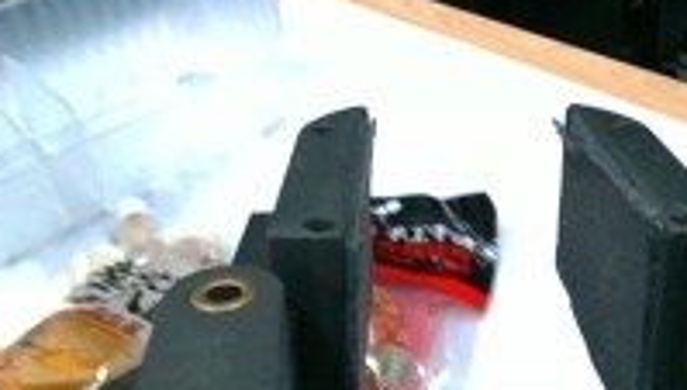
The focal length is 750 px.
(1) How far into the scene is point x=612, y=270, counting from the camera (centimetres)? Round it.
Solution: 8 cm.
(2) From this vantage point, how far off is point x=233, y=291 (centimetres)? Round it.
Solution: 7 cm.
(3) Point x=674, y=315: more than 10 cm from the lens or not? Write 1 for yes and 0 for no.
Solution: 0
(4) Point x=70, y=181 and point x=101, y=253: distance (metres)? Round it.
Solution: 0.05 m.
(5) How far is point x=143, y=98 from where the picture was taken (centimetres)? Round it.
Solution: 54 cm.
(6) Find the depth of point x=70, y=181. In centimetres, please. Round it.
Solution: 41 cm.
